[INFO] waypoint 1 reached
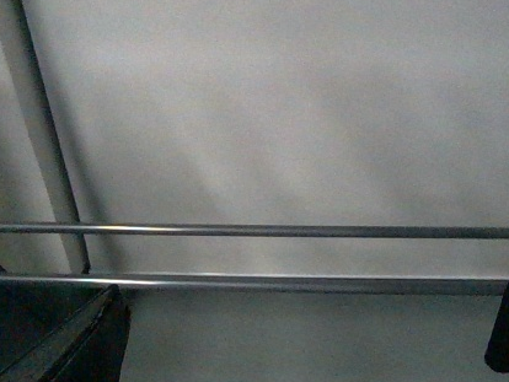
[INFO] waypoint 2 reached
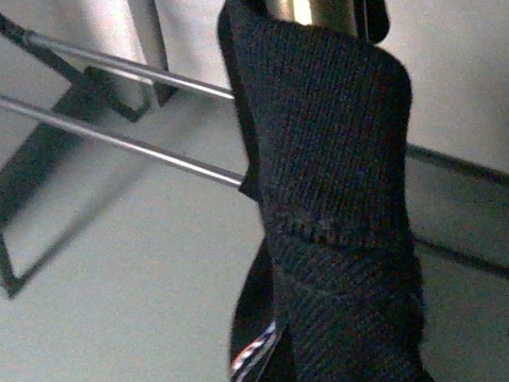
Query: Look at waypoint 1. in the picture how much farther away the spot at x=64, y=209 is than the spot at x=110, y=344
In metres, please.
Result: Close to 1.323 m.
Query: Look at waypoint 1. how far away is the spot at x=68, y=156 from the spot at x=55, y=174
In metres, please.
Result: Straight line: 0.068 m.
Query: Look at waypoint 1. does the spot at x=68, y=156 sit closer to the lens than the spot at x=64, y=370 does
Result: no
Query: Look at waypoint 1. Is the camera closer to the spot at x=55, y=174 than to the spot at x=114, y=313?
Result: no
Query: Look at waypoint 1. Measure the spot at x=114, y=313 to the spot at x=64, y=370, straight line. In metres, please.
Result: roughly 0.018 m
